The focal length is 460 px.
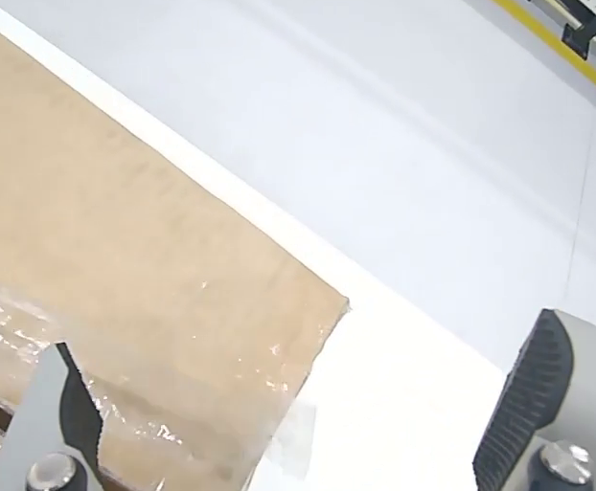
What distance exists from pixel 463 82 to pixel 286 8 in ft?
2.026

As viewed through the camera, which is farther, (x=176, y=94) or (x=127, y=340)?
(x=176, y=94)

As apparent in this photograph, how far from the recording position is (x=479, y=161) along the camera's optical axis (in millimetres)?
1443

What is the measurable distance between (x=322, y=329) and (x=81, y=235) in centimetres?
10.4

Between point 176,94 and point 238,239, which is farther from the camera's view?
point 176,94

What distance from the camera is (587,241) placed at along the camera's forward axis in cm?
148.2

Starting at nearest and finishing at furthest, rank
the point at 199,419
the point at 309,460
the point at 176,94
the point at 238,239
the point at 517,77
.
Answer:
the point at 199,419 < the point at 238,239 < the point at 309,460 < the point at 176,94 < the point at 517,77

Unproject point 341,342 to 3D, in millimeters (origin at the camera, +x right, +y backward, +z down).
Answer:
(34, -385, 88)

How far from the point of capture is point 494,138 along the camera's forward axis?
1.514m

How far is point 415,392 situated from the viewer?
0.388 metres

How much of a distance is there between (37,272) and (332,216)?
39.90 inches

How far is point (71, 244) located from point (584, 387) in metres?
0.174

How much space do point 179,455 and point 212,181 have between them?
290mm

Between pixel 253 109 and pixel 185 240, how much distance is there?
108.5 centimetres

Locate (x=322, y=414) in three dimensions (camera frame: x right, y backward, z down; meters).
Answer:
(0.017, -0.354, 0.139)

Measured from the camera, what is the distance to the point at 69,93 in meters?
0.214

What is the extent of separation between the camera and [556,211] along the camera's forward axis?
1483 mm

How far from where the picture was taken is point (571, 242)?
1.449 metres

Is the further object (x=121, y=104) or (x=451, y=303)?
(x=451, y=303)

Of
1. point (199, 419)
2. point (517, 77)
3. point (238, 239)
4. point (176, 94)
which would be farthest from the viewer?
point (517, 77)

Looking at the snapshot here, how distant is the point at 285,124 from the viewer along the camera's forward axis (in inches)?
48.94

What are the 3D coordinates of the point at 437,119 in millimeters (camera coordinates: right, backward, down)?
(422, -1453, -372)

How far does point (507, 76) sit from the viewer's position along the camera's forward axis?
1.670 metres
